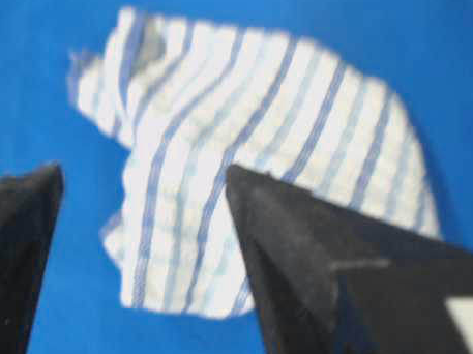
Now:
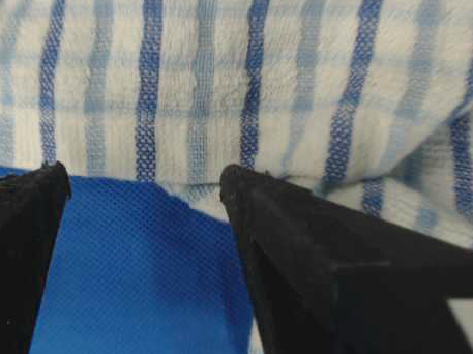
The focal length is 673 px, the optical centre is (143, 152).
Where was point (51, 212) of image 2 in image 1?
on the gripper
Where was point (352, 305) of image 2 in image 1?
on the gripper
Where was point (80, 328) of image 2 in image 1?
[89, 274]
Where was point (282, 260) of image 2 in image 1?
on the gripper
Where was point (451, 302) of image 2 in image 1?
on the gripper
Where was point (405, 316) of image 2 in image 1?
on the gripper
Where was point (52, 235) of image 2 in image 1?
on the gripper
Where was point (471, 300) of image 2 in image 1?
on the gripper
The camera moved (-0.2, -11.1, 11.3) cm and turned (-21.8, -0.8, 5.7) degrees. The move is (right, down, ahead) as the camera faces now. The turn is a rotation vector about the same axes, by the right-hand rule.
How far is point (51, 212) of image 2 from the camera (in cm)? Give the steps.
Same point in image 1: it moves with the camera, so can't triangulate
Estimated depth: about 14.0 cm
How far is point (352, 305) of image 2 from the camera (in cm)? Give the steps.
Same point in image 1: it moves with the camera, so can't triangulate
Estimated depth: about 8.1 cm
